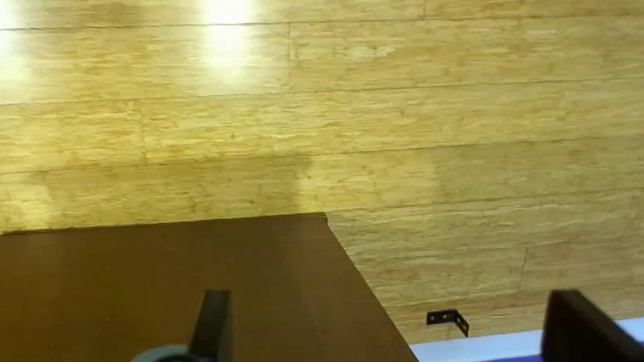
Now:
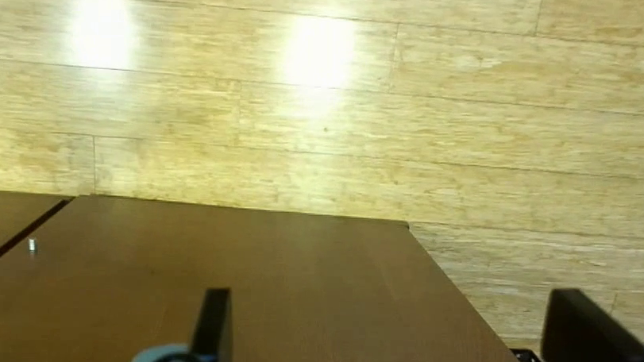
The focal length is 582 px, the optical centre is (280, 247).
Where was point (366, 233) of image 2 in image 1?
[286, 236]
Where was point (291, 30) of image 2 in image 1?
[183, 42]
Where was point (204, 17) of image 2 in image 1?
[90, 40]
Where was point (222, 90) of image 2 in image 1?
[121, 111]
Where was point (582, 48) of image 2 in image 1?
[470, 26]
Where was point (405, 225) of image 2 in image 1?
[323, 217]
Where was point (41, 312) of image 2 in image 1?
out of view
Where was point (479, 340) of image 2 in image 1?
[393, 357]
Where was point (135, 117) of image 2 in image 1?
[36, 149]
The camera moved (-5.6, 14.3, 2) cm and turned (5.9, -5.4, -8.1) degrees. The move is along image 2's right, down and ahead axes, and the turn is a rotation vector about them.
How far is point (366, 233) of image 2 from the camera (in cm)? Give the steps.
Same point in image 1: (286, 236)
Lens distortion: small
Corrected for the turn = (286, 236) rotated by (-5.9, 5.4, 8.1) degrees = (338, 301)
Shift in y = 301 - 233 = 68 px
Pixels from centre = 301 - 247 = 54 px
Depth = (focal length × move down - pixels from centre × move ahead) / shift = (582 × 14.3 - 54 × 2) / 68 = (8322.6 - 108) / 68 = 8214.6 / 68 = 120.8 cm
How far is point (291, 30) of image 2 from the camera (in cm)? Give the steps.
Same point in image 1: (183, 42)
Lens distortion: small
Corrected for the turn = (183, 42) rotated by (-5.9, 5.4, 8.1) degrees = (265, 101)
Shift in y = 101 - 30 = 71 px
Pixels from centre = 101 - 247 = -146 px
Depth = (focal length × move down - pixels from centre × move ahead) / shift = (582 × 14.3 - (-146) × 2) / 71 = (8322.6 - (-292)) / 71 = 8614.6 / 71 = 121.3 cm
